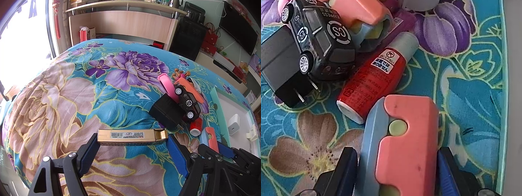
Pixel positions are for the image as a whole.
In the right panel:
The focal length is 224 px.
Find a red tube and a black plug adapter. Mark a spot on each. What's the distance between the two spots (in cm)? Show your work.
Red tube: at (377, 75), depth ≈ 13.9 cm
Black plug adapter: at (279, 68), depth ≈ 13.9 cm
Gap across the image ≈ 6.9 cm
Depth gap = 13.9 − 13.9 = 0.0 cm
Total distance = √(gap across the image² + depth gap²) = √(6.9² + 0.0²) = 6.9 cm
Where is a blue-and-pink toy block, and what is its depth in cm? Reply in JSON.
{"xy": [406, 155], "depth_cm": 11.0}
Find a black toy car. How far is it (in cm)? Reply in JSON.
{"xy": [319, 38], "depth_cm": 12.4}
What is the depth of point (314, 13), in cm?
12.7
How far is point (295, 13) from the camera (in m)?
0.132
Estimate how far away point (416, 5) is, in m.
0.184
